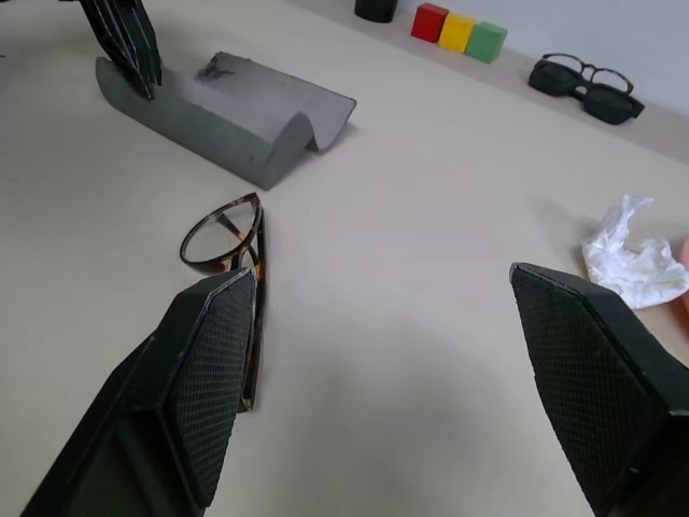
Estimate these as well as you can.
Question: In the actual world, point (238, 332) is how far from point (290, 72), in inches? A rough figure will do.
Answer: ~16 inches

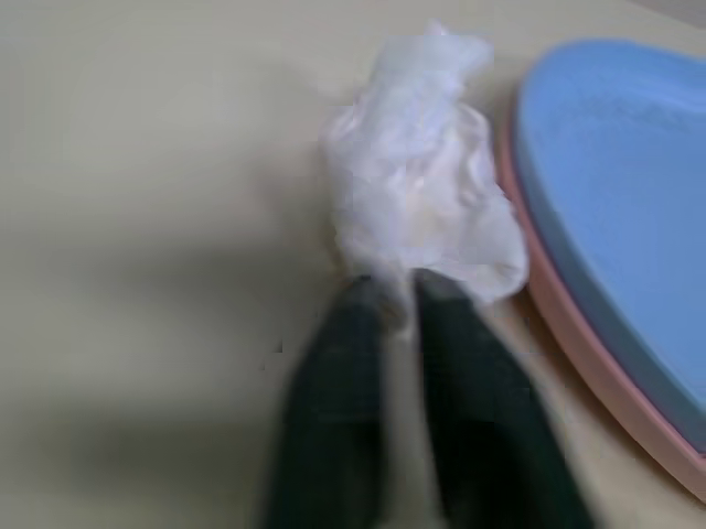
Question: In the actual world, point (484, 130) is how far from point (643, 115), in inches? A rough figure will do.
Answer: ~5 inches

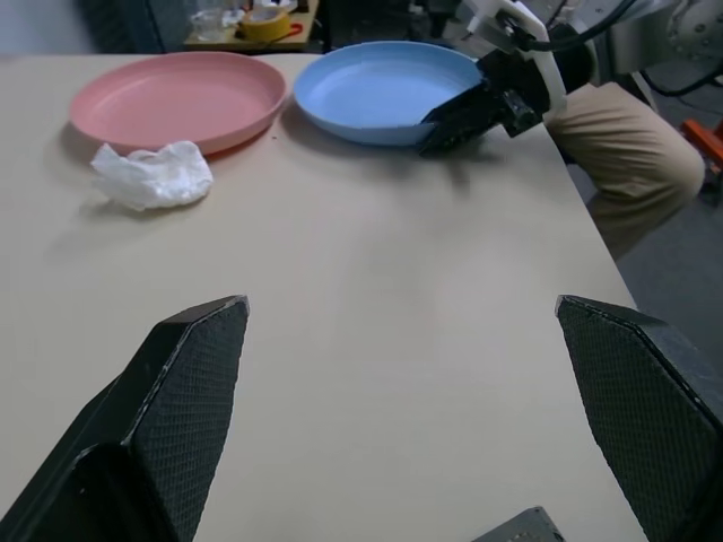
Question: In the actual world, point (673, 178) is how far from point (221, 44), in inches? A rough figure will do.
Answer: ~42 inches

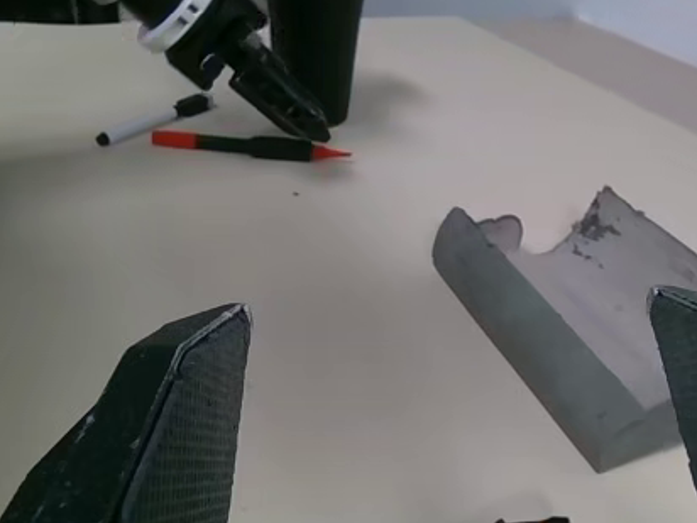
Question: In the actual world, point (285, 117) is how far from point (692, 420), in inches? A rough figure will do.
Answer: ~15 inches

